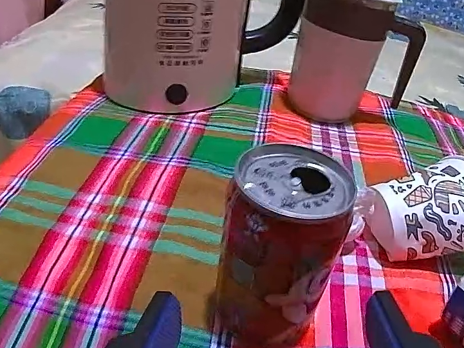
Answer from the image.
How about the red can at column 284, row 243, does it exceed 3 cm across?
yes
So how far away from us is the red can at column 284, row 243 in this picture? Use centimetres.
14.0 cm
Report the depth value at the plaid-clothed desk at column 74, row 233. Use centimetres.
21.3 cm
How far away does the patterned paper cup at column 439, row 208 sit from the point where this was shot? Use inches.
8.9 in
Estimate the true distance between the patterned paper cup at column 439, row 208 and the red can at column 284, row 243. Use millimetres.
130 mm
